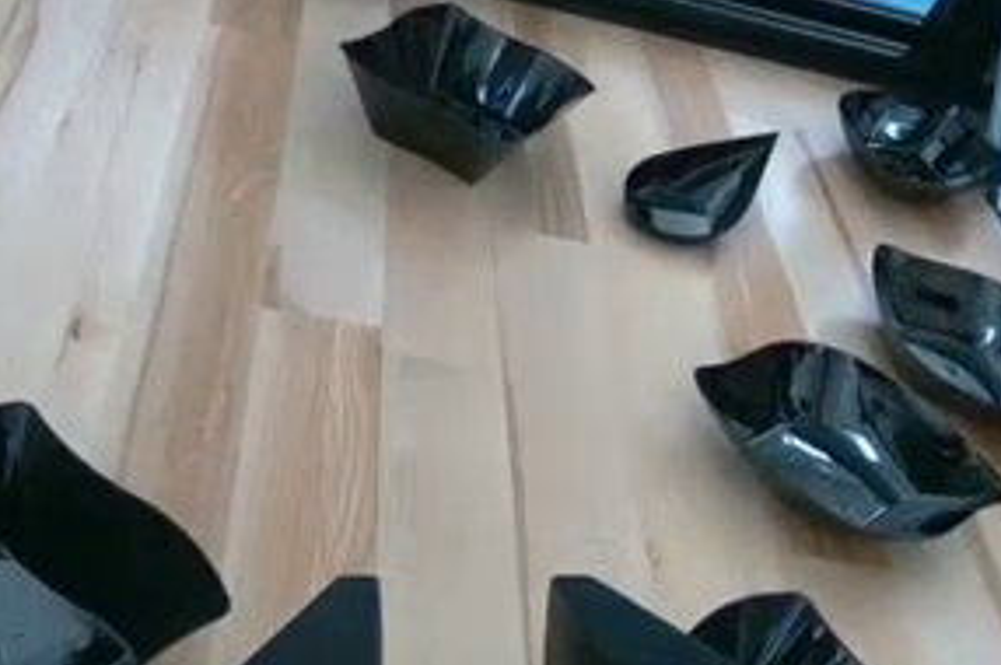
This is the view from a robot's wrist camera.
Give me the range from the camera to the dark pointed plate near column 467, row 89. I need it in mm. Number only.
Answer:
497
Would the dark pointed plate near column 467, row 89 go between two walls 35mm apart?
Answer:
No
